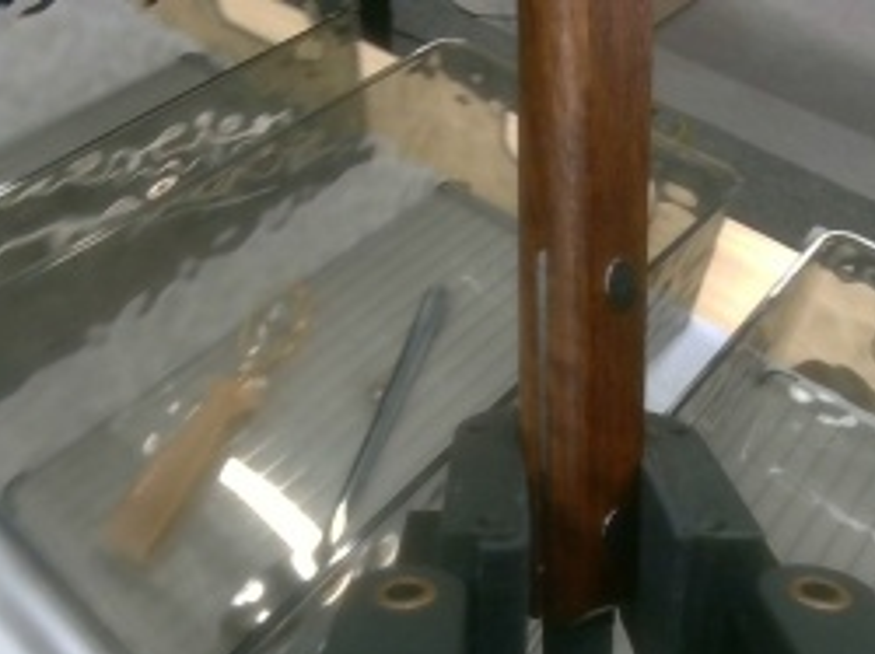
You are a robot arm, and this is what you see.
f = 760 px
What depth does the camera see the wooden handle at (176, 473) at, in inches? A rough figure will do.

About 11 inches

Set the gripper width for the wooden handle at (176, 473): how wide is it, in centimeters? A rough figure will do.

About 2 centimeters

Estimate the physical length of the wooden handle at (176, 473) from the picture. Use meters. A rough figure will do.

About 0.08 meters

